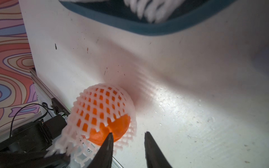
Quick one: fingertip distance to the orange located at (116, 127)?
0.031 meters

